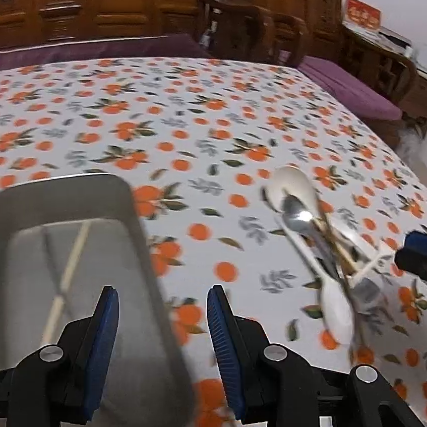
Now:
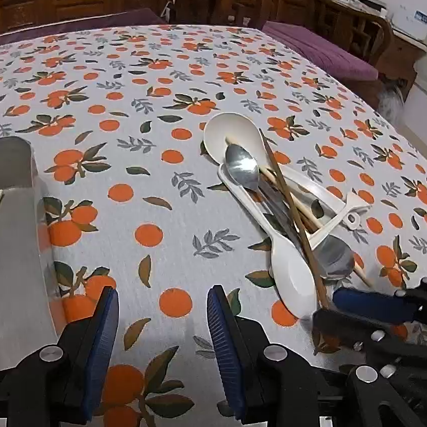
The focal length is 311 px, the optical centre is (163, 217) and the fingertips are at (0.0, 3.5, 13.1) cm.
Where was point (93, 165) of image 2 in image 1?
[171, 203]
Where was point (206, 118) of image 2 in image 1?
[264, 166]
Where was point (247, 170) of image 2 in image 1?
[304, 221]
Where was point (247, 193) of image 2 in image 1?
[301, 239]
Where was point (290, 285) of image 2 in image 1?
[335, 317]
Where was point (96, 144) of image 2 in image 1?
[171, 183]
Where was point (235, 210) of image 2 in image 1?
[292, 253]
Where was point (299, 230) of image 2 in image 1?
[341, 272]
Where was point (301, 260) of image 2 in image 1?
[343, 297]
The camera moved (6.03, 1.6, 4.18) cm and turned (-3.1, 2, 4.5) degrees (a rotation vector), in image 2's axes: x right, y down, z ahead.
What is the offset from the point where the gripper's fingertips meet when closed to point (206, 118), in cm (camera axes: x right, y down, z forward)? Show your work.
In image 1: (264, 166)
Lens distortion: too large to triangulate
Estimated depth ≈ 34.4 cm
Right of the camera ≈ 5.0 cm
Down from the camera ≈ -11.4 cm
From the fingertips = (right, down, depth) - fingertips = (5.0, -11.4, 34.4) - (0.0, 3.5, 13.1) = (5.0, -14.9, 21.3) cm
Is that point where the fingertips would close? no
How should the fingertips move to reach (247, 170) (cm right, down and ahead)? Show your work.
In image 1: (304, 221)
Lens distortion: too large to triangulate
Estimated depth ≈ 26.0 cm
Right of the camera ≈ 7.3 cm
Down from the camera ≈ -4.1 cm
From the fingertips = (right, down, depth) - fingertips = (7.3, -4.1, 26.0) - (0.0, 3.5, 13.1) = (7.3, -7.6, 12.9) cm
Is that point where the fingertips would close? no
